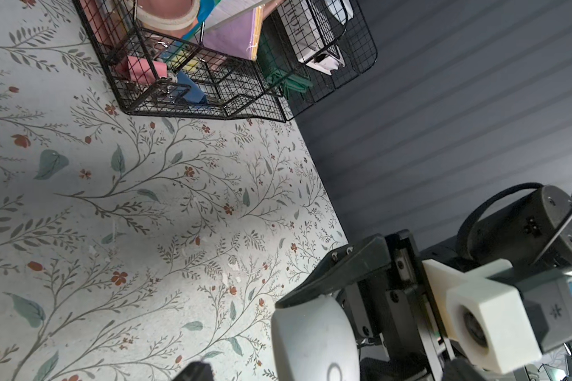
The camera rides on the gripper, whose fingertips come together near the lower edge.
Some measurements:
How much do the fingers need to go left or right to get in line with the mouse at 315,376? Reply in plain English.
Roughly 0.3 cm to the left for the mouse at 315,376.
Find the distance between the mouse at 315,376 and the camera. Reply in plain English.
I'd say 11.6 cm.
vertical distance from gripper axis to the mouse at 315,376 (end-effector frame)? Reply in plain English.
Nudge it 2.0 cm down.
